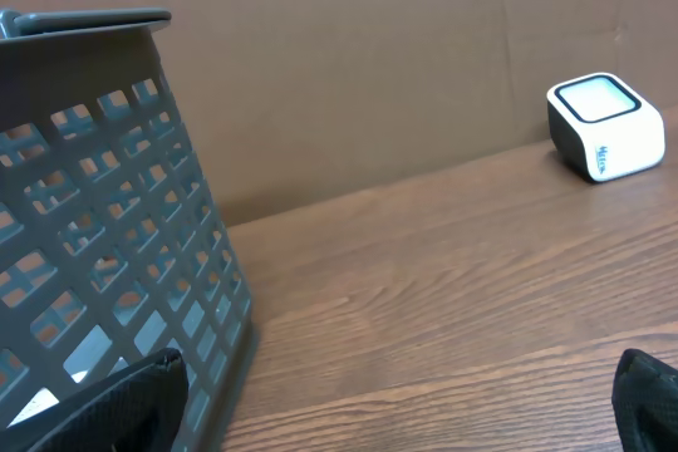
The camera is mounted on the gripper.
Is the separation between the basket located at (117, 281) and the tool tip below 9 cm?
No
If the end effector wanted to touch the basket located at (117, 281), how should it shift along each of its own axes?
14.7 cm left, 4.9 cm down, 11.0 cm forward
